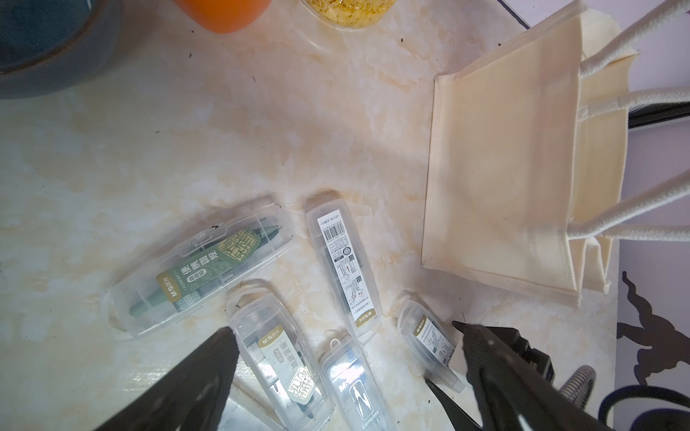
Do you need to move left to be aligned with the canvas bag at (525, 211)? No
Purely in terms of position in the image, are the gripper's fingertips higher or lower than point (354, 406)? In the image, the gripper's fingertips appear higher than point (354, 406).
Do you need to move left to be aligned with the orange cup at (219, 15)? Yes
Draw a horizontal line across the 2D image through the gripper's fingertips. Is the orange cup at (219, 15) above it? Yes.
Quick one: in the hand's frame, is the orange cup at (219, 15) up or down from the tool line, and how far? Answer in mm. Move the gripper 128 mm up.
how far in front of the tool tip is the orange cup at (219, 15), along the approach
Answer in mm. The orange cup at (219, 15) is 167 mm ahead.
